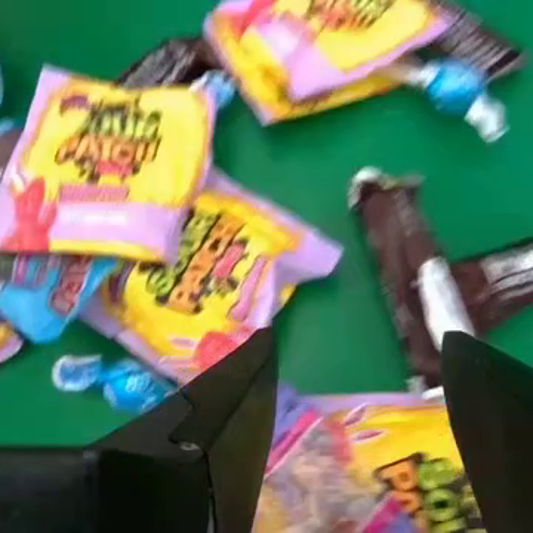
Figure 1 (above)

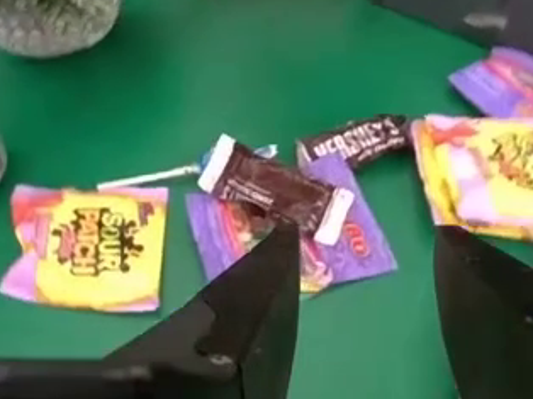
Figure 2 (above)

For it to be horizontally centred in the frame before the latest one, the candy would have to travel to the right.
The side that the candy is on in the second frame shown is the left.
